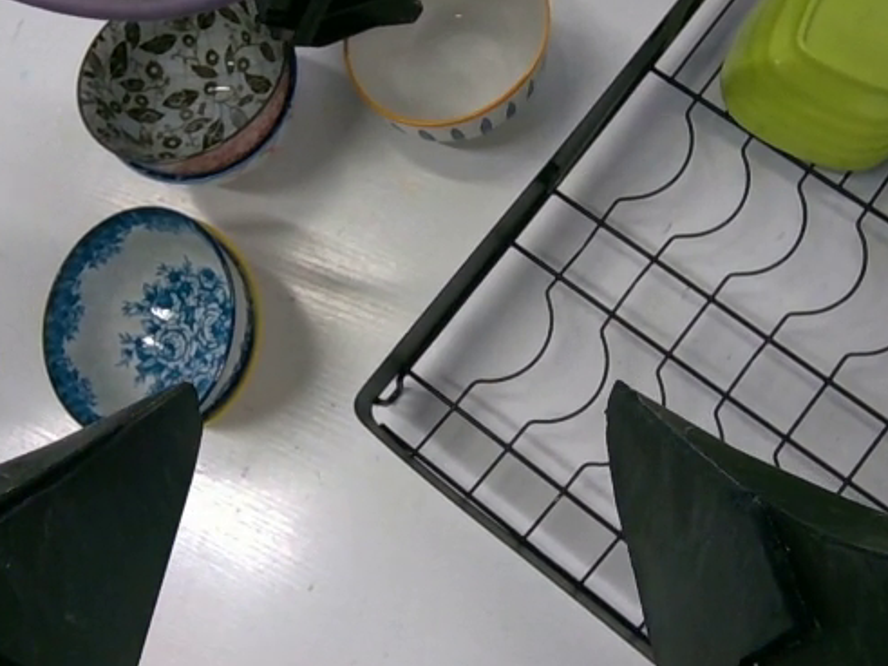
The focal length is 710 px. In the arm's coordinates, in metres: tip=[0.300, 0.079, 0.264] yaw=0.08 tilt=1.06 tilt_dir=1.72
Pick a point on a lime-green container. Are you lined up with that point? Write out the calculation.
Lime-green container: at (834, 64)
Where the gripper would land if it went straight down: (472, 428)
Offset right in the picture ≈ 0.178 m
Offset up in the picture ≈ 0.171 m
Picture right, in the arm's axes = (cos(yaw), sin(yaw)) = (cos(0.08), sin(0.08)) = (0.997, 0.080)
Picture up, in the arm's axes = (-sin(yaw), cos(yaw)) = (-0.080, 0.997)
Move = offset right · picture right + offset up · picture up = 0.178 · (0.997, 0.080) + 0.171 · (-0.080, 0.997) = (0.164, 0.185) m
New position = tip + move = (0.300, 0.079) + (0.164, 0.185) = (0.464, 0.264) m
Distance to move = √(0.164² + 0.185²) = 0.247 m
Lined up (within 0.02 m)? 0.247 ≥ 0.02, so no
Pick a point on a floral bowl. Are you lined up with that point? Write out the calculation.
Floral bowl: at (183, 96)
Where the gripper would land if it went straight down: (472, 428)
Offset right in the picture ≈ -0.169 m
Offset up in the picture ≈ 0.194 m
Picture right, in the arm's axes = (cos(yaw), sin(yaw)) = (cos(0.08), sin(0.08)) = (0.997, 0.080)
Picture up, in the arm's axes = (-sin(yaw), cos(yaw)) = (-0.080, 0.997)
Move = offset right · picture right + offset up · picture up = -0.169 · (0.997, 0.080) + 0.194 · (-0.080, 0.997) = (-0.184, 0.180) m
New position = tip + move = (0.300, 0.079) + (-0.184, 0.180) = (0.116, 0.259) m
Distance to move = √((-0.184)² + 0.180²) = 0.257 m
Lined up (within 0.02 m)? 0.257 ≥ 0.02, so no
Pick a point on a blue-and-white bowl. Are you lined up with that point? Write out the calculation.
Blue-and-white bowl: at (151, 299)
Where the gripper would land if it went straight down: (472, 428)
Offset right in the picture ≈ -0.181 m
Offset up in the picture ≈ 0.072 m
Picture right, in the arm's axes = (cos(yaw), sin(yaw)) = (cos(0.08), sin(0.08)) = (0.997, 0.080)
Picture up, in the arm's axes = (-sin(yaw), cos(yaw)) = (-0.080, 0.997)
Move = offset right · picture right + offset up · picture up = -0.181 · (0.997, 0.080) + 0.072 · (-0.080, 0.997) = (-0.186, 0.057) m
New position = tip + move = (0.300, 0.079) + (-0.186, 0.057) = (0.114, 0.136) m
Distance to move = √((-0.186)² + 0.057²) = 0.195 m
Lined up (within 0.02 m)? 0.195 ≥ 0.02, so no
